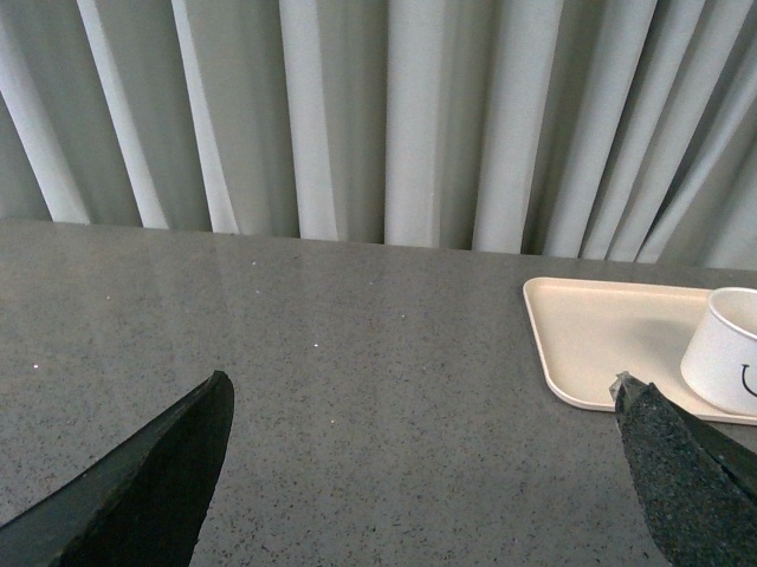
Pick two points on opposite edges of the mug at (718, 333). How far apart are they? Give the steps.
Physical size ~ 10.7 cm
Edge pixels: (718, 289), (718, 406)
Size in the image = 406 - 289 = 117 px
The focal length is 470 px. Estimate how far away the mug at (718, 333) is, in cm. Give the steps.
Distance = focal length * physical size / size in the image = 470 * 10.7 / 117 = 43.0 cm
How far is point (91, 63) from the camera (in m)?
0.618
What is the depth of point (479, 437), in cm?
38.7
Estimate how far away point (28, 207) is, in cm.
75.4
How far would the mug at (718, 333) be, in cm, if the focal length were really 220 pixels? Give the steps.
Distance = focal length * physical size / size in the image = 220 * 10.7 / 117 = 20.1 cm
